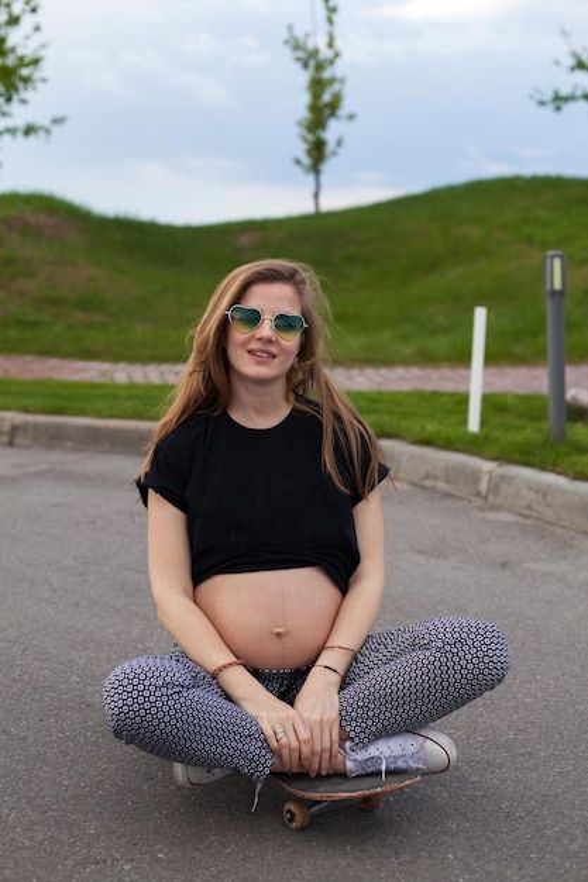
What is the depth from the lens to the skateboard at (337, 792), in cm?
309.3
